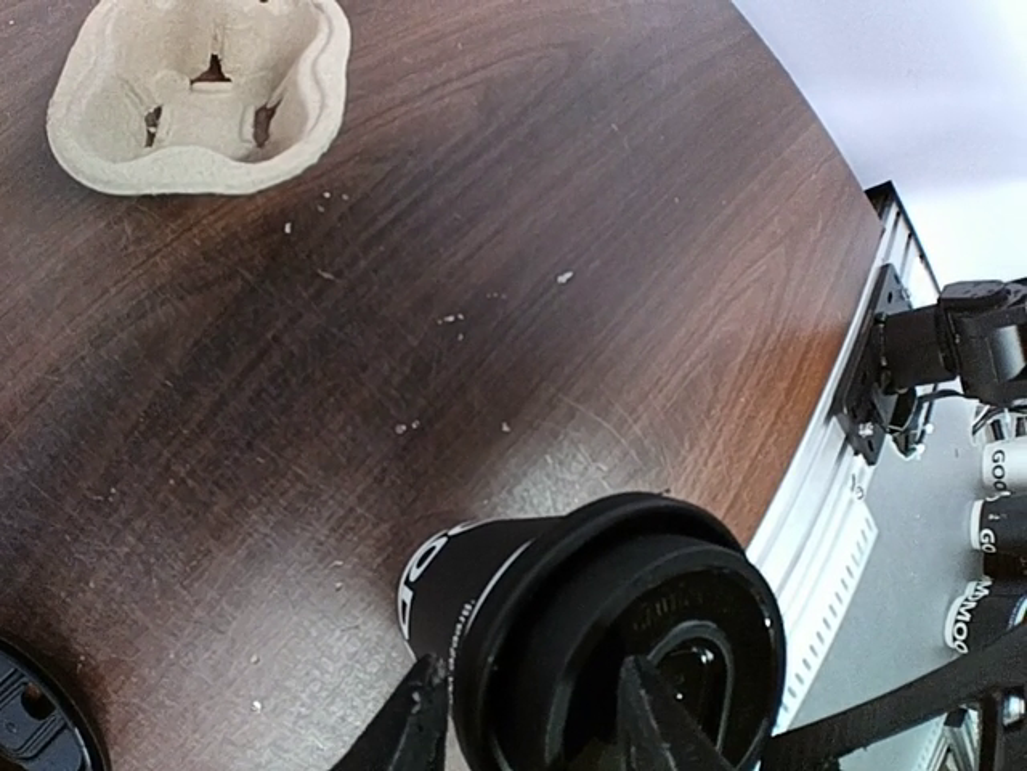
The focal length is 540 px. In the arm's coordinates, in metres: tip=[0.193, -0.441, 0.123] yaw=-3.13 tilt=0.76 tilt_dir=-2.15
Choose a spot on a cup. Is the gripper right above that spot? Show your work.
Cup: at (536, 609)
Going straight down, the gripper lands at: (534, 681)
Error right in the picture ≈ 0.003 m
Error up in the picture ≈ 0.014 m
Picture right, in the arm's axes = (cos(yaw), sin(yaw)) = (cos(-3.13), sin(-3.13)) = (-1.000, -0.012)
Picture up, in the arm's axes = (-sin(yaw), cos(yaw)) = (0.012, -1.000)
Move = error right × picture right + error up × picture up = 0.003 × (-1.000, -0.012) + 0.014 × (0.012, -1.000) = (-0.003, -0.014) m
New position = tip + move = (0.193, -0.441) + (-0.003, -0.014) = (0.190, -0.455) m
Distance to move = √((-0.003)² + (-0.014)²) = 0.014 m
Lined up (within 0.02 m)? 0.014 < 0.02, so yes
